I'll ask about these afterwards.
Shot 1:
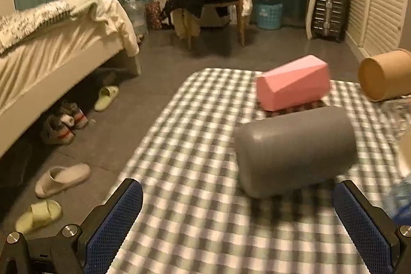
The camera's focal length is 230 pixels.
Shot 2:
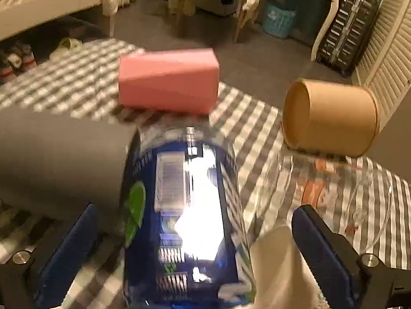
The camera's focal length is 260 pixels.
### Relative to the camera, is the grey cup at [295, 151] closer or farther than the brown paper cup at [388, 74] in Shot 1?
closer

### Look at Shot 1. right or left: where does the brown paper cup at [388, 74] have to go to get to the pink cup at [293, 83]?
left

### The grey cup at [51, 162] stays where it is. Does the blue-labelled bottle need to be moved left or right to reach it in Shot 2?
left

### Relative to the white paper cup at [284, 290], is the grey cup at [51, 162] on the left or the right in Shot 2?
left

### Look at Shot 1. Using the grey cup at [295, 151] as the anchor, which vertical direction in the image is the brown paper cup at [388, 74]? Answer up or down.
up

